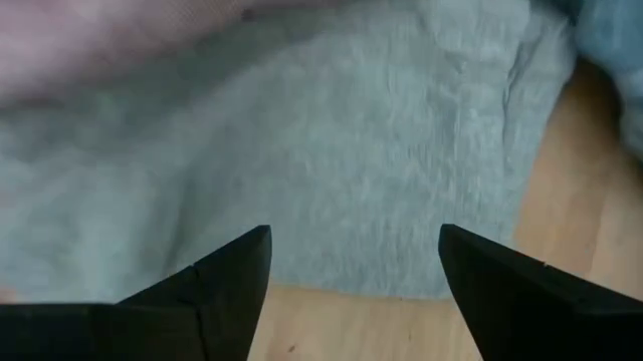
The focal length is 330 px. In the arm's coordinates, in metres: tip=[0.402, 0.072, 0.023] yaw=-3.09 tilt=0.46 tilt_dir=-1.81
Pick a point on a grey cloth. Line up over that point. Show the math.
Grey cloth: at (340, 125)
Spot straight below the gripper: (339, 231)
Gap right in the image ≈ 0.000 m
Gap up in the image ≈ 0.045 m
Image right, in the arm's axes = (cos(yaw), sin(yaw)) = (cos(-3.09), sin(-3.09)) = (-0.999, -0.052)
Image up, in the arm's axes = (-sin(yaw), cos(yaw)) = (0.052, -0.999)
Move = gap right * image right + gap up * image up = 0.000 * (-0.999, -0.052) + 0.045 * (0.052, -0.999) = (0.002, -0.045) m
Goal = tip + move = (0.402, 0.072) + (0.002, -0.045) = (0.404, 0.027) m
Length of the move = sqrt(0.002^2 + (-0.045)^2) = 0.045 m
Lined up to begin with (within 0.02 m)? 0.045 >= 0.02, so no
